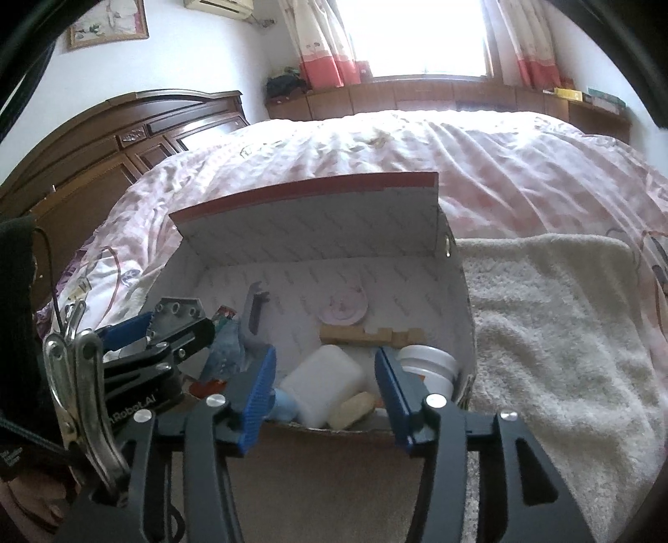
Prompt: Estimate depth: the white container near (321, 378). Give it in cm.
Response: About 15.8 centimetres

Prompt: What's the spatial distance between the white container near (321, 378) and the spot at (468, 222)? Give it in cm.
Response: About 22.3 centimetres

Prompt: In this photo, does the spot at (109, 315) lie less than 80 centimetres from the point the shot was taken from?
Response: Yep

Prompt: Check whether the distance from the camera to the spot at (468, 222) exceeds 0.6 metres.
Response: Nope

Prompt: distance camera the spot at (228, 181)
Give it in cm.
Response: About 46.3 centimetres

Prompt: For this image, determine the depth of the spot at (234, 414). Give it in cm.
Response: About 7.3 centimetres

